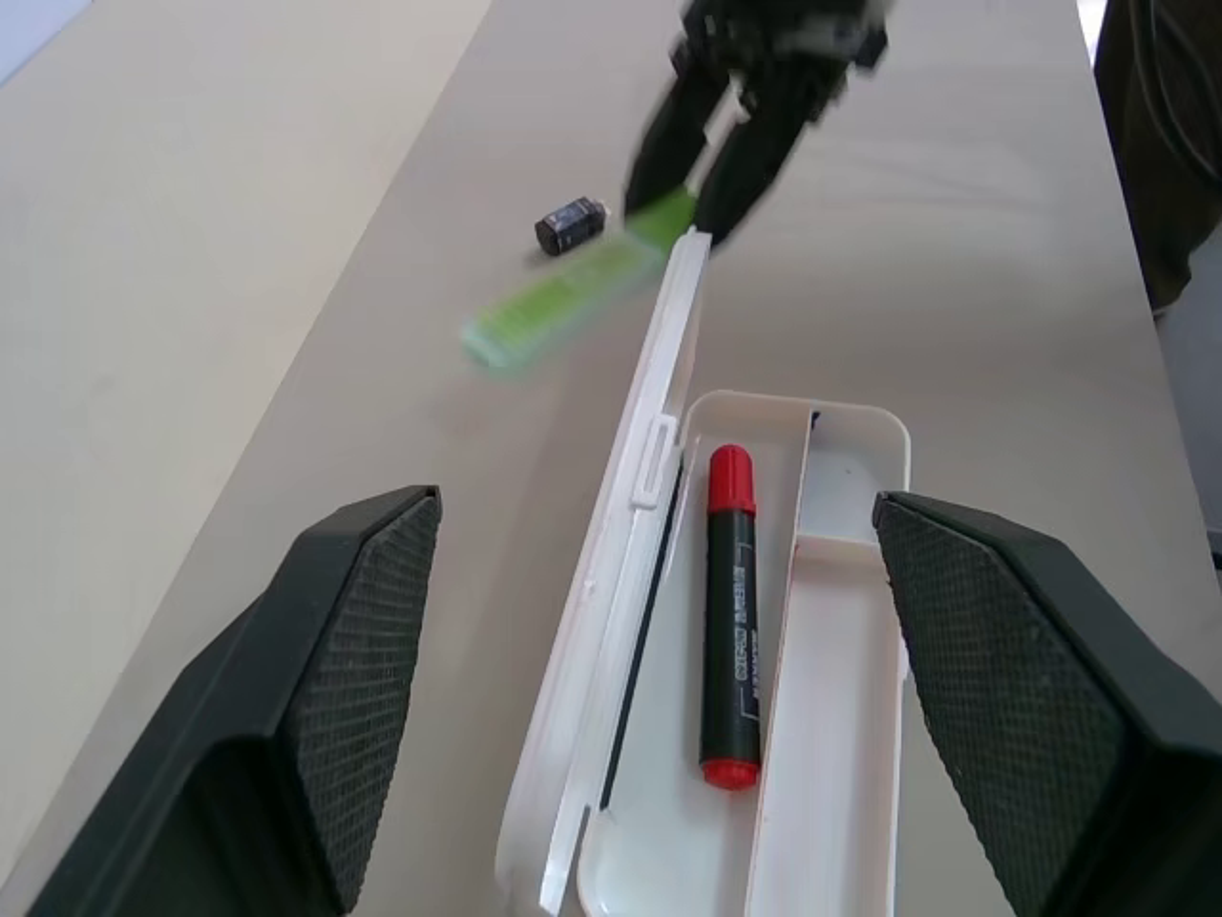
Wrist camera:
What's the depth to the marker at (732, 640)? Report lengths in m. 0.248 m
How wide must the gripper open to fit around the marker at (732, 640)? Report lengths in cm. 1.6 cm
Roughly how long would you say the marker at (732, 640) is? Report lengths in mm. 121 mm
